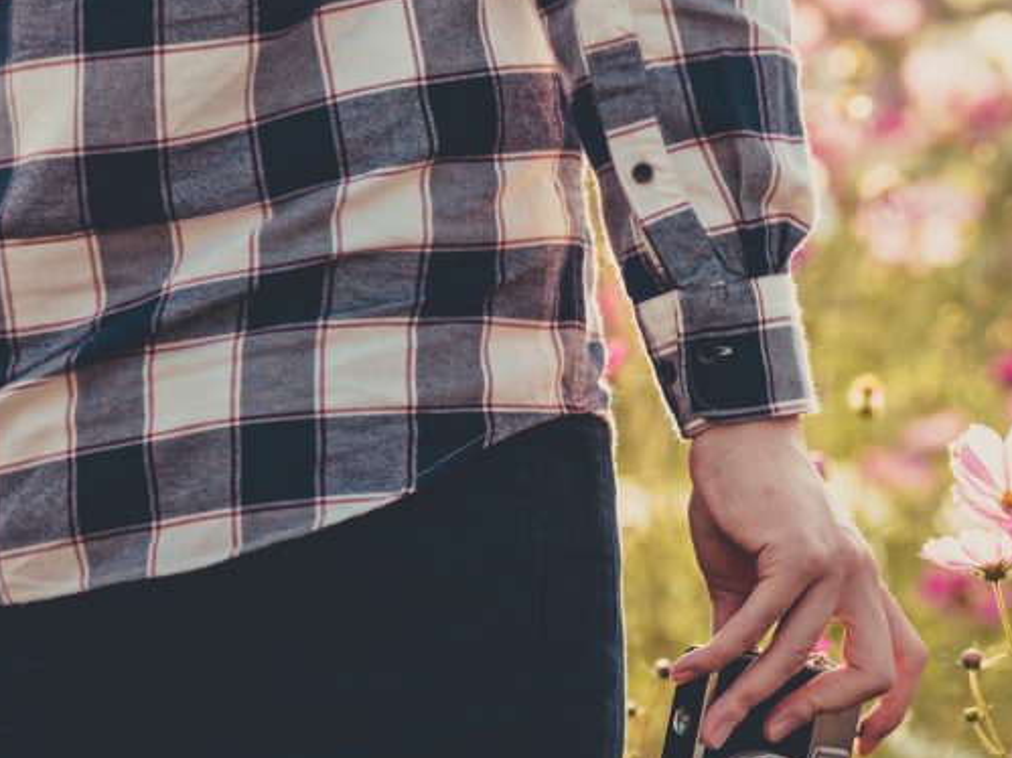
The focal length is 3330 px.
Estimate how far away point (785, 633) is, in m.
1.330
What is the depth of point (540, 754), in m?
1.312
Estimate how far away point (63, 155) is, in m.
1.314
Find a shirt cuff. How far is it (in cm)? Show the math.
Position in the image: (731, 351)
Edges: (643, 339), (810, 363)
Span in pixels = sqrt((810 - 643)^2 + (363 - 339)^2) = 169 px
Physical span ≈ 6.8 cm
Depth = focal length * physical span / span in pixels = 3330 * 6.8 / 169 = 134.0 cm
